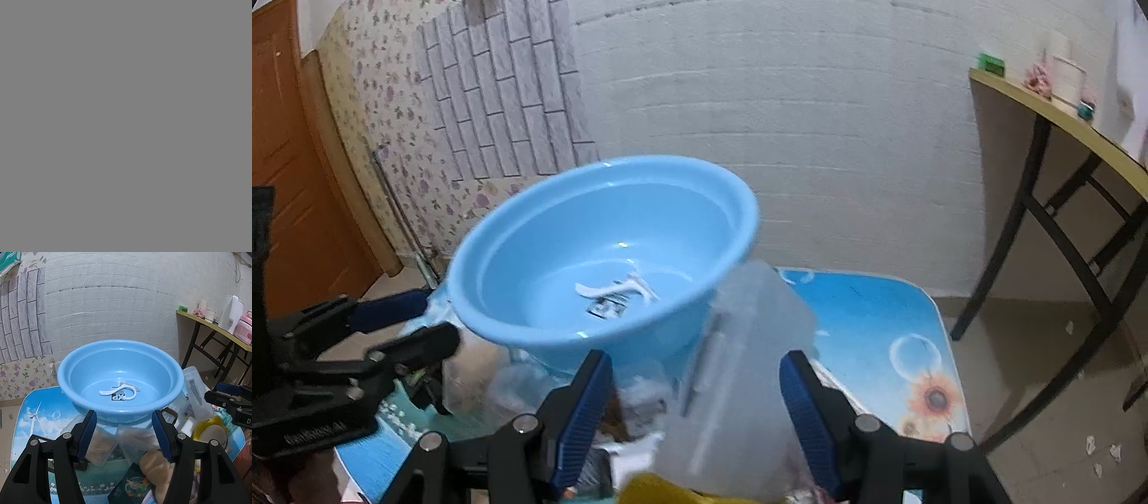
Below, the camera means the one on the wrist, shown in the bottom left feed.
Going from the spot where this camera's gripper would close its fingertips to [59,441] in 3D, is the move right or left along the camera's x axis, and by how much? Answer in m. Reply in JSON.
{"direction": "left", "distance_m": 0.041}

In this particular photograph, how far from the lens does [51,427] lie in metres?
0.20

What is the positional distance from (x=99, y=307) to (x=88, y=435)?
706mm

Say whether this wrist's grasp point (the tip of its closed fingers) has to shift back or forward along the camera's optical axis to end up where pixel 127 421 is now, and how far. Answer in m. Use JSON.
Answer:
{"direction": "forward", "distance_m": 0.077}

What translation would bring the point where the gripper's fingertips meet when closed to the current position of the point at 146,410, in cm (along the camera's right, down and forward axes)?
(2.9, 0.3, 1.7)

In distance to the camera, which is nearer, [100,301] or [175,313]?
[100,301]

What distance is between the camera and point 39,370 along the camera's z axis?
2.319ft

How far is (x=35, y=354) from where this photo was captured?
2.057ft

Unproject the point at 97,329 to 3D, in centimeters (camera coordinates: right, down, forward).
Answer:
(-17.5, -30.5, 68.8)

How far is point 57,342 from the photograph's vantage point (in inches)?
25.43

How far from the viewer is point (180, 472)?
0.04 metres

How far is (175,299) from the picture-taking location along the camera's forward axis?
682mm

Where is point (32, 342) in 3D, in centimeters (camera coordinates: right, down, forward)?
(-60.4, -23.6, 57.1)

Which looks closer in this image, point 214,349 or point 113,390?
point 113,390

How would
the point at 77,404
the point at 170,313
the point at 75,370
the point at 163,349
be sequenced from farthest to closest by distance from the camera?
1. the point at 163,349
2. the point at 170,313
3. the point at 75,370
4. the point at 77,404

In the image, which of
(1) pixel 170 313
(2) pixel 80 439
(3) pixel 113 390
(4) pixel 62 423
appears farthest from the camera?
(1) pixel 170 313

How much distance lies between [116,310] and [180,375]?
616mm

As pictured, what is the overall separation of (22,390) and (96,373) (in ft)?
2.98

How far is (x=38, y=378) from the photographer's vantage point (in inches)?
29.09

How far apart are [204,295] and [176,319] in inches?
16.09

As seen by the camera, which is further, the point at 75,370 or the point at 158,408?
the point at 75,370

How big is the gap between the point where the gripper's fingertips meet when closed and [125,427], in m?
0.07

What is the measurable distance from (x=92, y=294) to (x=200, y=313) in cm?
72.3

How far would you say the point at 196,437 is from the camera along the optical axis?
15.9 cm

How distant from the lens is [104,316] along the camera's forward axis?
0.65 m

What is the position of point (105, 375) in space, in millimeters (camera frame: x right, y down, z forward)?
(-57, -7, 337)

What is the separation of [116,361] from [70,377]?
154 mm
